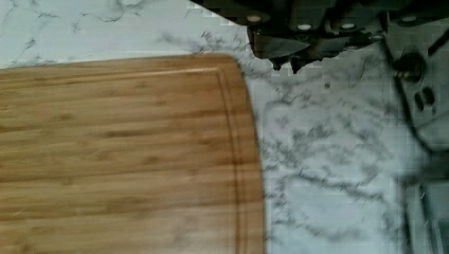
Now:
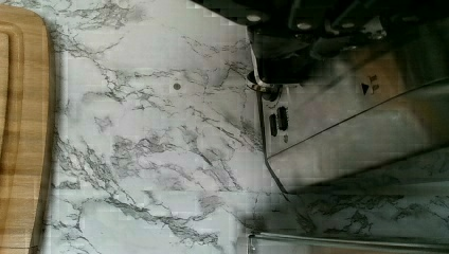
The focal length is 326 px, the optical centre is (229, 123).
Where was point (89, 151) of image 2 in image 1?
[278, 143]
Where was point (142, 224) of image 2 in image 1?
[325, 191]
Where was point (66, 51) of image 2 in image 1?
[246, 76]
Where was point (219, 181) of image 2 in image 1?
[375, 153]
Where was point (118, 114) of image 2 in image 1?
[290, 114]
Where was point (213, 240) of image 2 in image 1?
[379, 198]
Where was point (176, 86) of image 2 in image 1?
[326, 85]
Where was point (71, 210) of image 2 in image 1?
[276, 184]
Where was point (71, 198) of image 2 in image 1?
[274, 176]
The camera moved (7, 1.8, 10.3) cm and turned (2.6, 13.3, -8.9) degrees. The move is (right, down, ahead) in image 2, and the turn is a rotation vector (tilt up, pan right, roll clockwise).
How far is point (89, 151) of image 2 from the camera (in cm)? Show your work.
Match in image 1: (278, 143)
Lens distortion: small
Without the rotation = (278, 143) rotated by (-2.6, -13.3, 8.9) degrees = (197, 159)
Shift in x = 197 - 89 = 108 px
Pixels from centre = 197 - 229 = -32 px
Depth = (focal length * move right - pixels from centre * move ahead) / shift = (326 * 7 - (-32) * 10.3) / 108 = (2282 - (-329.6)) / 108 = 2611.6 / 108 = 24.2 cm
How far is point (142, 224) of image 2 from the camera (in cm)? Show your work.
Match in image 1: (325, 191)
Lens distortion: small
Without the rotation = (325, 191) rotated by (-2.6, -13.3, 8.9) degrees = (235, 212)
Shift in x = 235 - 142 = 93 px
Pixels from centre = 235 - 229 = 6 px
Depth = (focal length * move right - pixels from centre * move ahead) / shift = (326 * 7 - 6 * 10.3) / 93 = (2282 - 61.8) / 93 = 2220.2 / 93 = 23.9 cm
